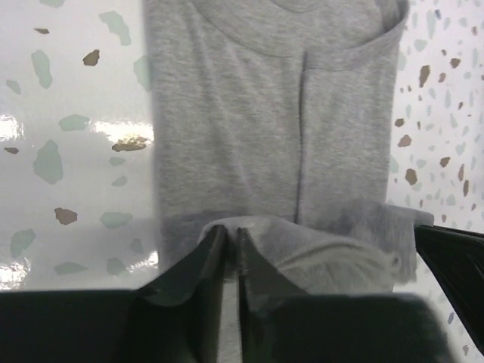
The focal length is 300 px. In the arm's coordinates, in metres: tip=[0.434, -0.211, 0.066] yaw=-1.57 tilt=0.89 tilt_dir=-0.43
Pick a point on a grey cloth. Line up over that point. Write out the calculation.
Grey cloth: pixel (273, 91)
Where the gripper would land: (198, 217)
Error right in the picture: about 0.054 m
Error up in the picture: about 0.087 m
Picture right, in the arm's axes = (cos(yaw), sin(yaw)) = (cos(-1.57), sin(-1.57)) = (0.001, -1.000)
Picture up, in the arm's axes = (-sin(yaw), cos(yaw)) = (1.000, 0.001)
Move = error right * picture right + error up * picture up = 0.054 * (0.001, -1.000) + 0.087 * (1.000, 0.001) = (0.087, -0.054) m
Goal = tip + move = (0.434, -0.211) + (0.087, -0.054) = (0.521, -0.265) m
Distance to move = sqrt(0.087^2 + (-0.054)^2) = 0.102 m
Lined up before moving (within 0.02 m)? 0.102 >= 0.02, so no
